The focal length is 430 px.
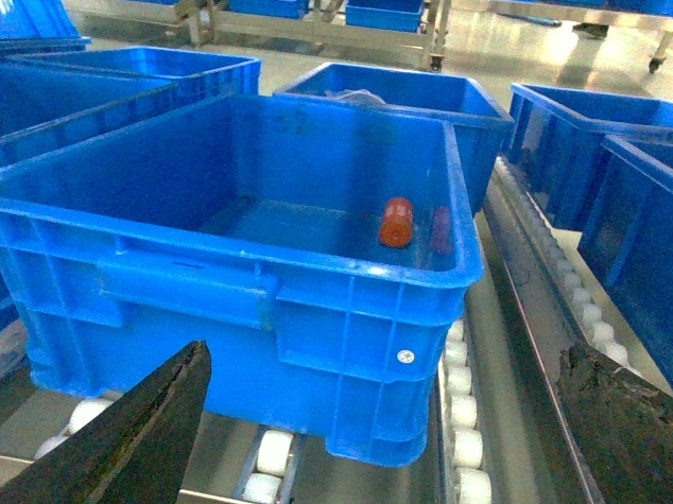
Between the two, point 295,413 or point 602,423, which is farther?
point 295,413

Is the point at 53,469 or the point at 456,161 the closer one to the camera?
the point at 53,469

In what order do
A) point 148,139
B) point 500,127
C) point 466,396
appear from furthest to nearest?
point 500,127 > point 148,139 > point 466,396

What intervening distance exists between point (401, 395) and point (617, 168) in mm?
469

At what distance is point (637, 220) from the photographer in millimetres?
483

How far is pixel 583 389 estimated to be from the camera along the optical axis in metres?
0.089

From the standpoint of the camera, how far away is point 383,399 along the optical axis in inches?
10.58

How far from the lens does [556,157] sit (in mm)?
696

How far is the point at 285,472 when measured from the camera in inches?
11.68

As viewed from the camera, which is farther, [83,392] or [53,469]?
[83,392]

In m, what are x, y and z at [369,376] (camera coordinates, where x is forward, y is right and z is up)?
(0.253, 0.020, -0.075)

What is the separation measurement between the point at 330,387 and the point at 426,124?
41.5cm

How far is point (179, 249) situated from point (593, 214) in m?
0.566

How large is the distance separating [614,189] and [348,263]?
1.612ft

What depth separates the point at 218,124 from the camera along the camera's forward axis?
0.577 meters

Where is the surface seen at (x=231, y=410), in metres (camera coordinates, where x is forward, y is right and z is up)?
(0.310, -0.077, -0.117)

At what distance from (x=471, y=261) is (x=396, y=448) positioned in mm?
145

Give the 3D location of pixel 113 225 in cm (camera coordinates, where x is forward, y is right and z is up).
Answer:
(23.5, -12.3, 1.4)

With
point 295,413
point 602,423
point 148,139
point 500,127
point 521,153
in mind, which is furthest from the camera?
point 521,153

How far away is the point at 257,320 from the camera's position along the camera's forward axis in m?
0.230

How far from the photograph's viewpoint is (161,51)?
1.027 metres

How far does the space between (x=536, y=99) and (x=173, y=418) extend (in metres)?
0.874

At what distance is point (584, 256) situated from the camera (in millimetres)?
611
